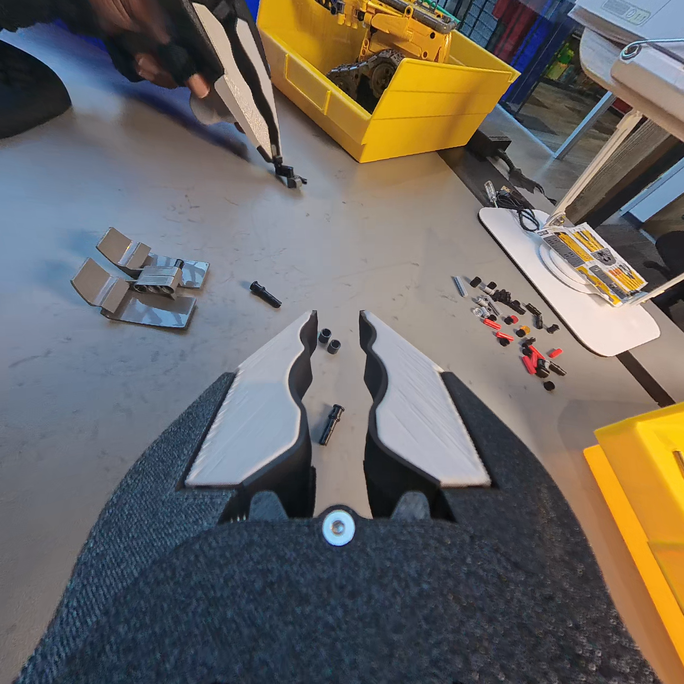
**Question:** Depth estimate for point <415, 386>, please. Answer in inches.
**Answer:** Around 3.5 inches

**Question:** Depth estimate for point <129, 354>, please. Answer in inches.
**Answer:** Around 6.2 inches

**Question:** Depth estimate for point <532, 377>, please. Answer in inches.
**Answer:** Around 9.6 inches

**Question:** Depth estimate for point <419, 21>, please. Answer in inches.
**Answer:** Around 12.3 inches

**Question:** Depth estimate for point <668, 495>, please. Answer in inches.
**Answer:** Around 6.1 inches

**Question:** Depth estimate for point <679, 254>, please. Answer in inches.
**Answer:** Around 53.9 inches

